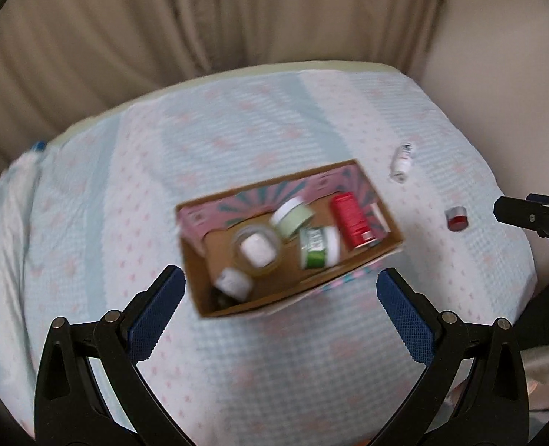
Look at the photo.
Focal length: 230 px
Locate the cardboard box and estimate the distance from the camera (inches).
[289, 236], 15 inches
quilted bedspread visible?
Yes.
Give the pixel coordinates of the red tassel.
I don't see any red tassel in this image.
